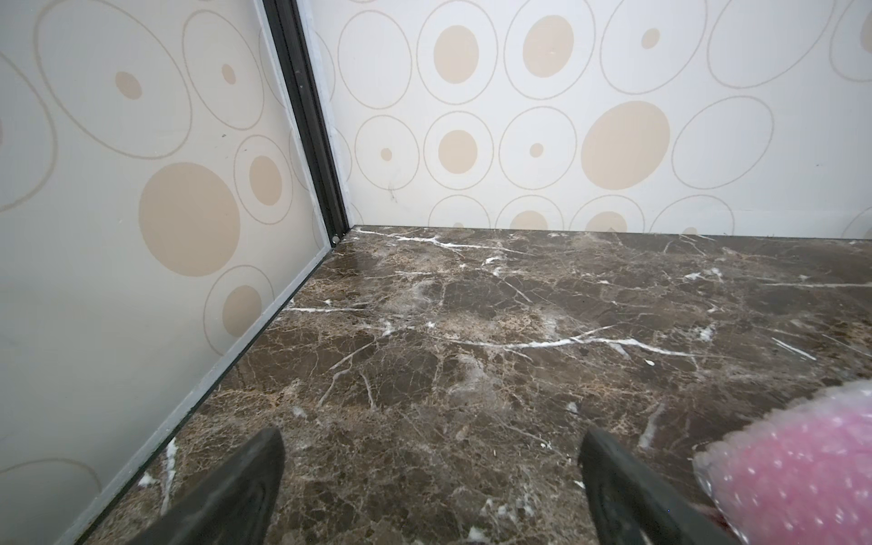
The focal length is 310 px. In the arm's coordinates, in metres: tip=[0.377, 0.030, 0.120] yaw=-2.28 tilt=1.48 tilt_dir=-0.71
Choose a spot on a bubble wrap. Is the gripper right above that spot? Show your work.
Bubble wrap: pixel (785, 475)
Spot straight below the gripper: below the picture
Gap right in the picture ≈ 0.137 m
Gap up in the picture ≈ 0.007 m
Picture right, in the arm's axes = (cos(yaw), sin(yaw)) = (cos(-2.28), sin(-2.28)) = (-0.651, -0.759)
Picture up, in the arm's axes = (-sin(yaw), cos(yaw)) = (0.759, -0.651)
Move = gap right * picture right + gap up * picture up = 0.137 * (-0.651, -0.759) + 0.007 * (0.759, -0.651) = (-0.084, -0.109) m
Target = tip + move = (0.377, 0.030) + (-0.084, -0.109) = (0.293, -0.079) m
Distance to move = sqrt((-0.084)^2 + (-0.109)^2) = 0.138 m
Lined up (within 0.02 m)? 0.138 >= 0.02, so no
